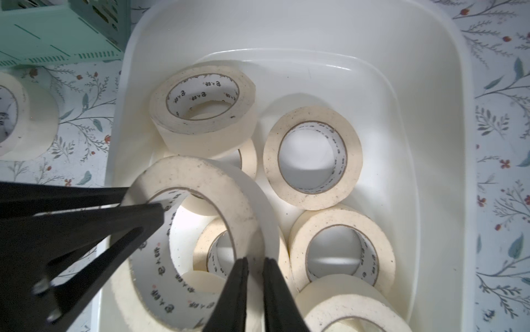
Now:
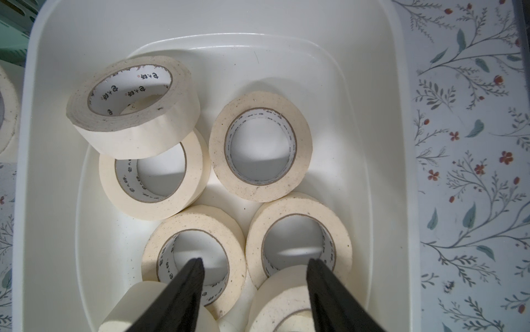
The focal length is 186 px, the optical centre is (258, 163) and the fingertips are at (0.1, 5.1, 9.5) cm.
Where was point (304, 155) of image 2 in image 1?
[354, 169]
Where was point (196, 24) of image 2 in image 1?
[258, 39]
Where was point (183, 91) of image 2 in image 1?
[250, 102]
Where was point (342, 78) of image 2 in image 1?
[394, 99]
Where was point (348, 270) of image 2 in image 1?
[390, 285]
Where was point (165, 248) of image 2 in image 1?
[214, 242]
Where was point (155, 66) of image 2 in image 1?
[221, 76]
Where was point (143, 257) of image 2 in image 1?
[195, 249]
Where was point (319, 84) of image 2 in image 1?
[369, 103]
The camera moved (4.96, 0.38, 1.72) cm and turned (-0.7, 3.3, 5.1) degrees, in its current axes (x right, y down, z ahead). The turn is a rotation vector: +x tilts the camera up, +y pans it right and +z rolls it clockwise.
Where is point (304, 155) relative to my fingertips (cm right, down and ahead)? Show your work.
Match in image 1: (354, 169)
Lens distortion: small
With the camera's turn undone = (354, 169) rotated by (0.7, -3.3, -5.1) degrees = (341, 159)
Parallax in x = 341 - 304 = 37 px
Pixels from centre = 341 - 258 = 83 px
Depth = (focal length * move right - pixels from centre * move ahead) / parallax = (186 * 4.96 - 83 * 1.72) / 37 = (922.56 - 142.76) / 37 = 779.8 / 37 = 21.1 cm
Right of the camera = (x - centre x) * depth / focal length = (304 - 258) * 21.1 / 186 = 5.2 cm
Down from the camera = (y - centre y) * depth / focal length = (155 - 163) * 21.1 / 186 = -0.9 cm
From the fingertips = (right, down, depth) - fingertips = (5.2, -0.9, 21.1) - (0.1, 5.1, 9.5) = (5.1, -6.0, 11.6) cm
Between the fingers? no
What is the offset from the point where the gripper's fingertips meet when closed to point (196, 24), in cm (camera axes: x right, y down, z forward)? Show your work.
Match in image 1: (258, 39)
Lens distortion: small
With the camera's turn undone = (258, 39) rotated by (0.7, -3.3, -5.1) degrees = (236, 36)
Parallax in x = 236 - 196 = 40 px
Pixels from centre = 236 - 258 = -22 px
Depth = (focal length * move right - pixels from centre * move ahead) / parallax = (186 * 4.96 - (-22) * 1.72) / 40 = (922.56 - (-37.84)) / 40 = 960.4 / 40 = 24.0 cm
Right of the camera ~ -8.0 cm
Down from the camera ~ -16.8 cm
From the fingertips = (right, down, depth) - fingertips = (-8.0, -16.8, 24.0) - (0.1, 5.1, 9.5) = (-8.1, -21.9, 14.5) cm
Between the fingers? no
